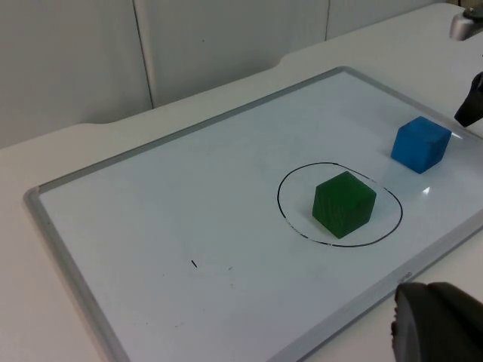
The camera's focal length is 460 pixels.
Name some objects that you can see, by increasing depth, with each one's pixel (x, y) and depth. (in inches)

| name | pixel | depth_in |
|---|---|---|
| green cube | [343, 204] | 19.7 |
| whiteboard | [201, 242] | 20.9 |
| blue cube | [421, 143] | 23.1 |

